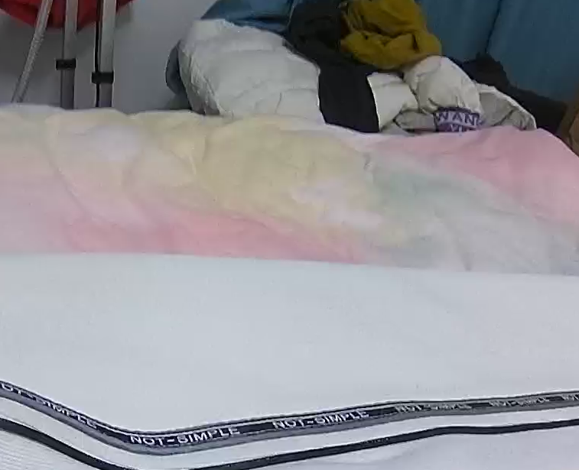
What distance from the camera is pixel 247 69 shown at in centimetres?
115.2

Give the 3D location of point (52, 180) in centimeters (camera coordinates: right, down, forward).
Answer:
(-17.6, -4.6, 40.2)

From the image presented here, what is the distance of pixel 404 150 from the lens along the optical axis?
65.6cm

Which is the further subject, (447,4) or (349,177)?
(447,4)

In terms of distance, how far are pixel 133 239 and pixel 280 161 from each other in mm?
216

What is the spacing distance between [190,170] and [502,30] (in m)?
1.528

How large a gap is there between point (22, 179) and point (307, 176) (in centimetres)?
25.6

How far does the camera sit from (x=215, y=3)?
143.0 cm

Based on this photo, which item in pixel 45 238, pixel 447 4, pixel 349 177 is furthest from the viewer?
pixel 447 4

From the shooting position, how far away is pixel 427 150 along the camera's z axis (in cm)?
66.6

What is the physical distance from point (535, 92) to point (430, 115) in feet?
2.525

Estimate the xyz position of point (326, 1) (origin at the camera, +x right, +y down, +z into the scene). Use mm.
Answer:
(112, -589, 1345)

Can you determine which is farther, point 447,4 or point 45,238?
point 447,4

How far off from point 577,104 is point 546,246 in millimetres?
1351

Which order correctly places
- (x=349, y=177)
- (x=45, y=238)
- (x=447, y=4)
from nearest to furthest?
(x=45, y=238) < (x=349, y=177) < (x=447, y=4)

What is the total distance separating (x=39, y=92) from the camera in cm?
144.5

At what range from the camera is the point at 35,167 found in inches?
16.19

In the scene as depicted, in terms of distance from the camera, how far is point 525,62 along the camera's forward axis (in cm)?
170.3

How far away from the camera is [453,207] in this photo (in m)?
0.554

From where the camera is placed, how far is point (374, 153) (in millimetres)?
625

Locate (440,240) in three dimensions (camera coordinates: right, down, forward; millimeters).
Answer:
(135, 1, 497)

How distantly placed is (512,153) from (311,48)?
2.295 ft
